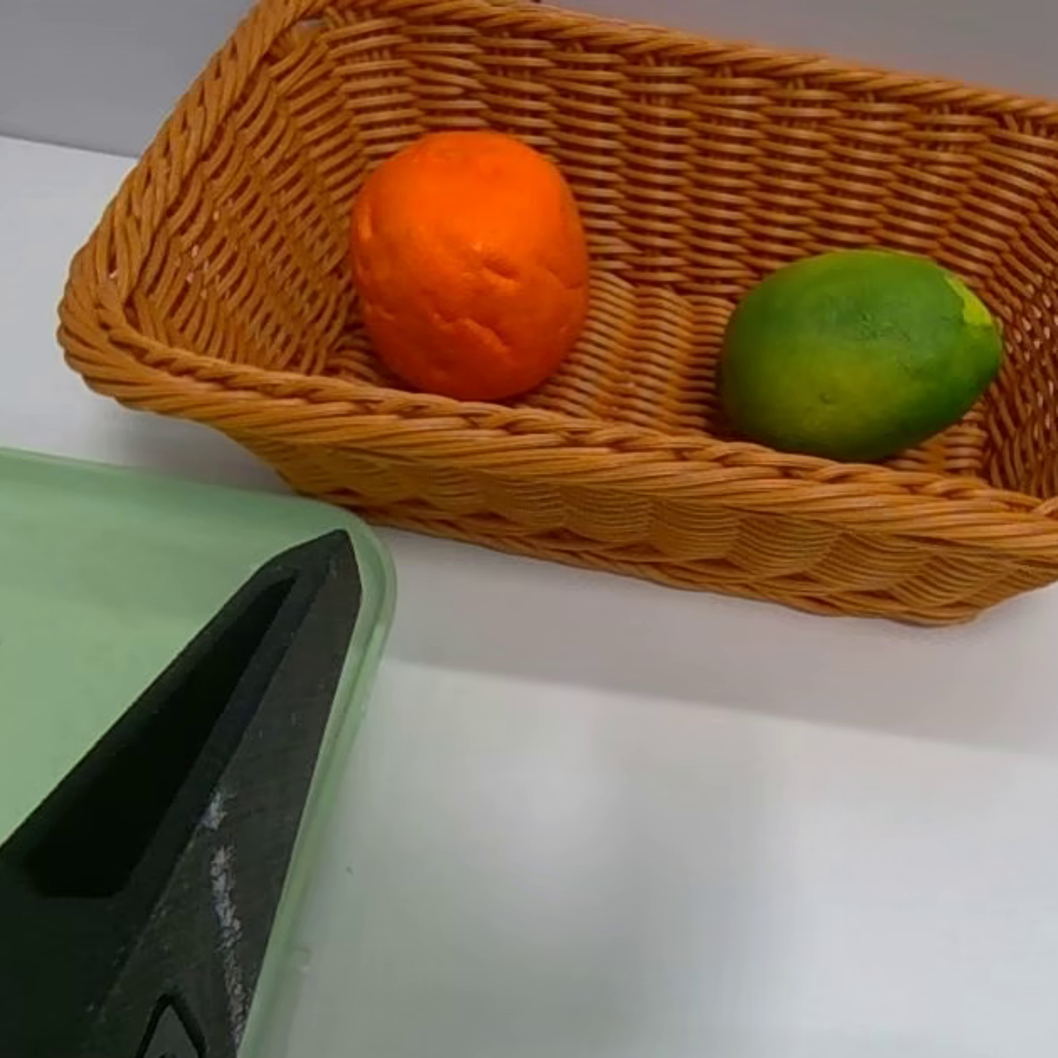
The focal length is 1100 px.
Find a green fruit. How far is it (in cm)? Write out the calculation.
Position in the image: (865, 342)
Edges: (726, 334), (992, 375)
Apparent span = sqrt((992 - 726)^2 + (375 - 334)^2) = 269 px
Actual span ≈ 8.1 cm
Depth = focal length * actual span / apparent span = 1100 * 8.1 / 269 = 33.1 cm
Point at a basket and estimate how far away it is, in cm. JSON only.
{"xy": [754, 157], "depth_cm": 38.3}
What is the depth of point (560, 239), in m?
0.32
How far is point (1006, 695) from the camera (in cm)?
34.7
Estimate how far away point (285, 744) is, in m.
0.10
